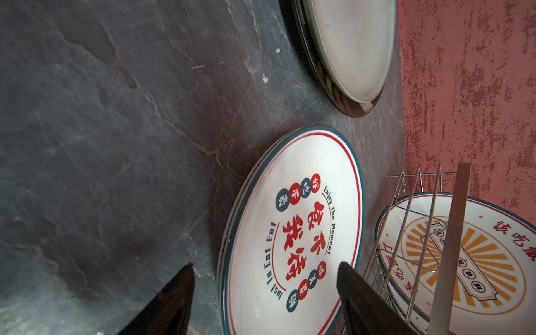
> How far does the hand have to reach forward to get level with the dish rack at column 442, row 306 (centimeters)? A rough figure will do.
Approximately 4 centimeters.
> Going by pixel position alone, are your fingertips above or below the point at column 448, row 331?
Above.
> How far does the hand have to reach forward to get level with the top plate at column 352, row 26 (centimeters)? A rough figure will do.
Approximately 19 centimeters.
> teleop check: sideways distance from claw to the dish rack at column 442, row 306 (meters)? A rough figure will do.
Right by 0.17 meters.
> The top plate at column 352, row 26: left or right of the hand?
Right.
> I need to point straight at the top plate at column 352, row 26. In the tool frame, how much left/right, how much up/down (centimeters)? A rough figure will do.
Right by 10 centimeters / up by 12 centimeters.
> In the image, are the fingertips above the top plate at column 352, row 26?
No.
